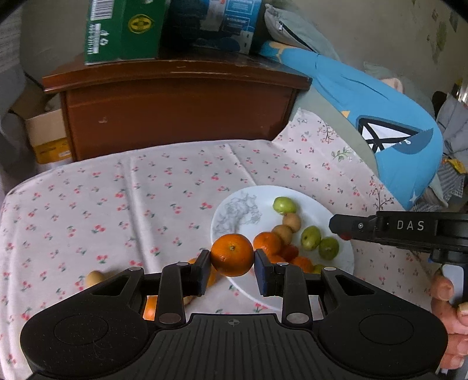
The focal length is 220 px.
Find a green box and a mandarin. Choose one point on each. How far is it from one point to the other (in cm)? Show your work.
Green box: at (122, 29), depth ≈ 20.1 cm
Mandarin: at (231, 256), depth ≈ 14.2 cm
Difference in the image plane ≈ 31.5 cm
Depth difference = 20.1 - 14.2 = 5.9 cm
Straight-line distance = sqrt(difference in the image plane^2 + depth difference^2) = sqrt(31.5^2 + 5.9^2) = 32.0 cm
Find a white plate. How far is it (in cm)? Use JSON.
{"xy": [247, 212], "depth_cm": 31.0}
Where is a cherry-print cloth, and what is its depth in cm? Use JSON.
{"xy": [109, 214], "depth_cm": 26.2}
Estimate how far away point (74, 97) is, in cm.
24.2
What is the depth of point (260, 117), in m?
0.433
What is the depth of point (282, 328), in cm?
5.6
